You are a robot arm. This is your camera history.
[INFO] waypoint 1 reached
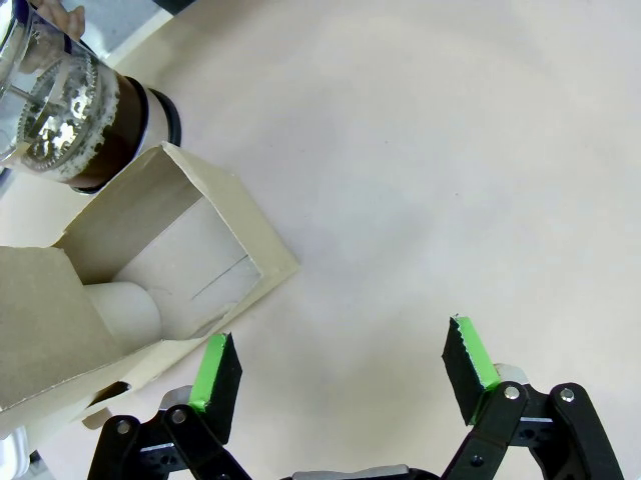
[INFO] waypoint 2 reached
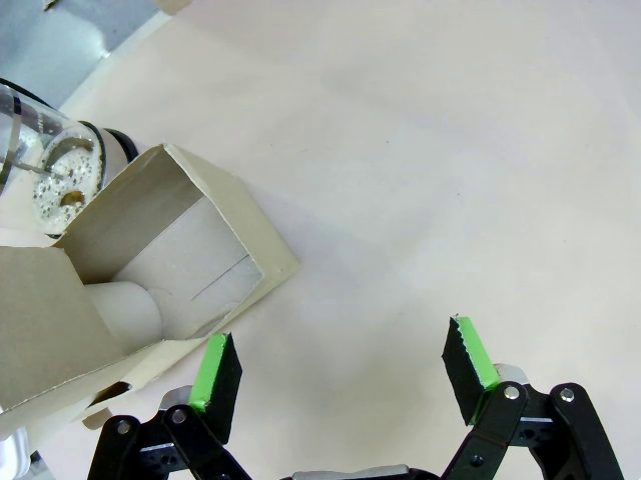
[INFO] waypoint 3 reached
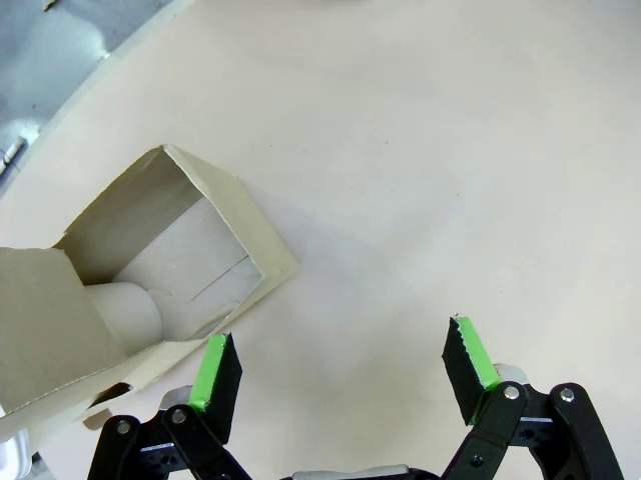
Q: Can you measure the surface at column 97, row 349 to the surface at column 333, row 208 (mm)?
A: 170
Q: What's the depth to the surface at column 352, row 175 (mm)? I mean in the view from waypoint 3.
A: 245
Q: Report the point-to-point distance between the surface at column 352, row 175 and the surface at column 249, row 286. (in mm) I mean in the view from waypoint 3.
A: 105
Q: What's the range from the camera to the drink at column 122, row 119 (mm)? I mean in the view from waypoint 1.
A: 208
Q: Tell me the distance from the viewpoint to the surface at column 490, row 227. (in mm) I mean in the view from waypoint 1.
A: 228
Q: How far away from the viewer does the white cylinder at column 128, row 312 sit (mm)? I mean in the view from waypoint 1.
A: 225
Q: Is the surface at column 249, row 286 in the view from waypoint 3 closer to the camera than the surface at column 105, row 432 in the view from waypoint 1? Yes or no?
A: No.
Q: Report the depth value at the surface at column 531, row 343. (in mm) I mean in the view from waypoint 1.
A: 220
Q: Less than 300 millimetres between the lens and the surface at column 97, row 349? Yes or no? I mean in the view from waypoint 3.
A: Yes.
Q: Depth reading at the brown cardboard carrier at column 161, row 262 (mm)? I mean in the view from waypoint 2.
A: 265
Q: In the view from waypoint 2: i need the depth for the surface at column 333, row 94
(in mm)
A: 248
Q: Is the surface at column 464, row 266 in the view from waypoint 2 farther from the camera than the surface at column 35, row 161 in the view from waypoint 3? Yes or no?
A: No.
